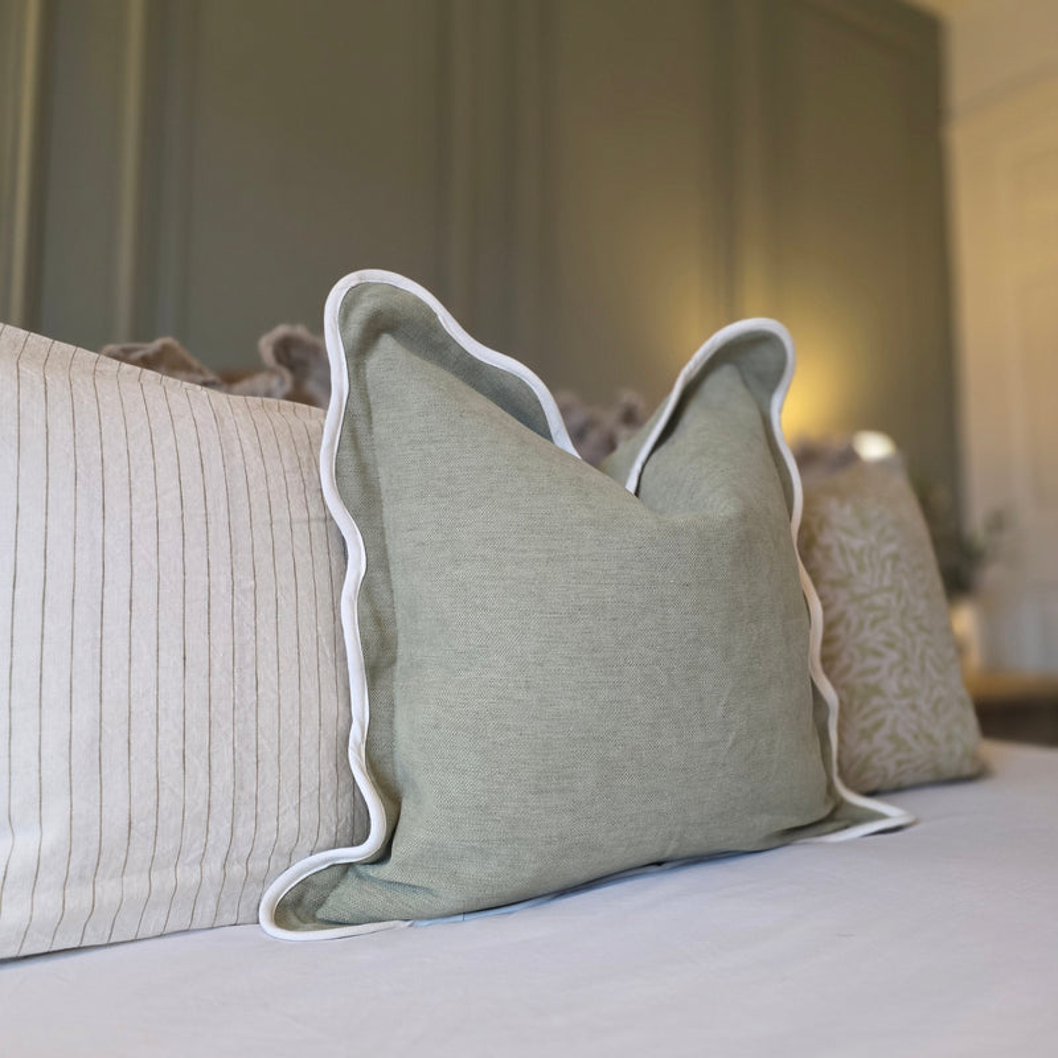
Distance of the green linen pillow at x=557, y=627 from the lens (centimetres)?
roughly 122 centimetres
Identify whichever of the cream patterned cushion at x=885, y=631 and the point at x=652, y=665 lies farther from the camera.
the cream patterned cushion at x=885, y=631
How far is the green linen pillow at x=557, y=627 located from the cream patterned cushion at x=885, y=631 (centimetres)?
roughly 51 centimetres
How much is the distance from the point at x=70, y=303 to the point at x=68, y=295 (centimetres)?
roughly 1 centimetre
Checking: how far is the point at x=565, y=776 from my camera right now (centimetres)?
roughly 120 centimetres
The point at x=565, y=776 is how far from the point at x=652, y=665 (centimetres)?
roughly 11 centimetres
